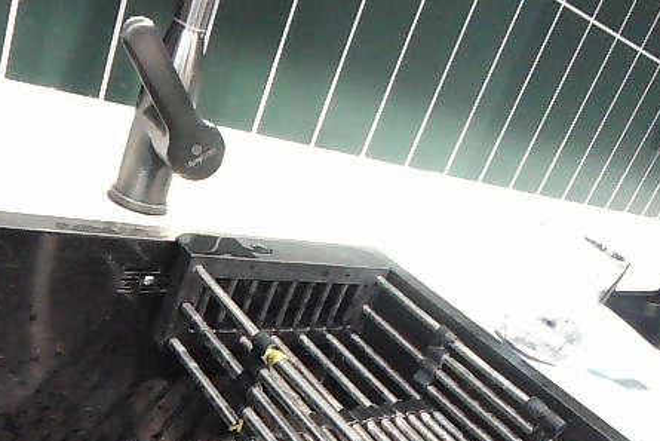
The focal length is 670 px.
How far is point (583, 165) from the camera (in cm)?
106.9
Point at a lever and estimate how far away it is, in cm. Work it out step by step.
Pixel: (196, 144)
Edge pixels: (145, 18), (205, 177)
Span in pixels = √((205 - 145)² + (177 - 18)²) = 170 px
Real span ≈ 10.9 cm
Depth = focal length · real span / span in pixels = 670 · 10.9 / 170 = 43.0 cm
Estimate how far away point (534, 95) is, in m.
0.901
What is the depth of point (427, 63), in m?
0.755
